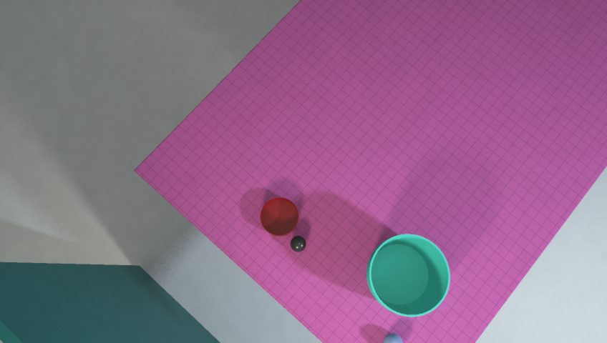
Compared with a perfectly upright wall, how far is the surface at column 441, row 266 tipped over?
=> 3 degrees.
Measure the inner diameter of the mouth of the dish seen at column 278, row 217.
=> 8.4 centimetres.
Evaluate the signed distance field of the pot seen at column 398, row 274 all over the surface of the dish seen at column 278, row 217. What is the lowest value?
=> 17.3 centimetres.
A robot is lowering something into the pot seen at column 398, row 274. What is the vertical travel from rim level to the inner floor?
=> 10.2 centimetres.
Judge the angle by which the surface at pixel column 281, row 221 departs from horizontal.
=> 0 degrees.
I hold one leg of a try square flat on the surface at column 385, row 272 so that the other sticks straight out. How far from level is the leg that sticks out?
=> 90 degrees.
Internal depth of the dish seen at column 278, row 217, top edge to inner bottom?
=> 2.4 centimetres.
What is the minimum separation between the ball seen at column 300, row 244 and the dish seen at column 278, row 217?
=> 1.3 centimetres.
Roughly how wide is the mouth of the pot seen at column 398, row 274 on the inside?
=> 15.4 centimetres.
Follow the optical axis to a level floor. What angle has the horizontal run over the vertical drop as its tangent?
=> 12 degrees.
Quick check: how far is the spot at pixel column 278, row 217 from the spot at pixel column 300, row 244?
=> 8.6 centimetres.
